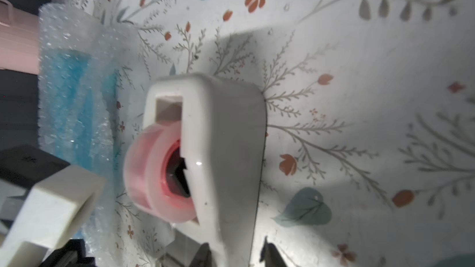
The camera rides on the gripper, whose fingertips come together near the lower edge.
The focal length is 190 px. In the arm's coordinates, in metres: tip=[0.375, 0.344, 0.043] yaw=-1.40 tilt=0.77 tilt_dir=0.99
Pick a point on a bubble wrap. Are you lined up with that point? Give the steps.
Bubble wrap: pixel (81, 46)
Where the gripper would land if lowered straight down: (269, 233)
Error right in the image ≈ -0.196 m
Error up in the image ≈ 0.147 m
Image right, in the arm's axes = (cos(yaw), sin(yaw)) = (cos(-1.40), sin(-1.40)) = (0.170, -0.985)
Image up, in the arm's axes = (-sin(yaw), cos(yaw)) = (0.985, 0.170)
Move = error right × image right + error up × image up = -0.196 × (0.170, -0.985) + 0.147 × (0.985, 0.170) = (0.111, 0.218) m
New position = tip + move = (0.375, 0.344) + (0.111, 0.218) = (0.486, 0.562) m
Distance to move = √(0.111² + 0.218²) = 0.245 m
Lined up (within 0.02 m)? 0.245 ≥ 0.02, so no
